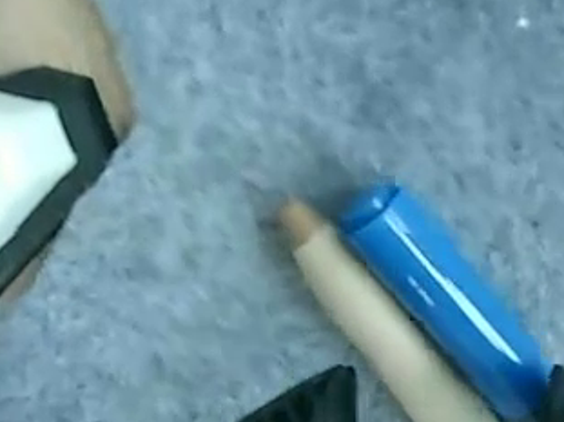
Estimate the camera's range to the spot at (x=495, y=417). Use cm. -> 12.9
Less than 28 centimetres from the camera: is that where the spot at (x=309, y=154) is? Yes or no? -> Yes
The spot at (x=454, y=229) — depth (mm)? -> 125
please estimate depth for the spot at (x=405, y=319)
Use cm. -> 12.6
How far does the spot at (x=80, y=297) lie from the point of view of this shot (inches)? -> 5.4
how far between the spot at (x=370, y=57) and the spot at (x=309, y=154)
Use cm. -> 1.8
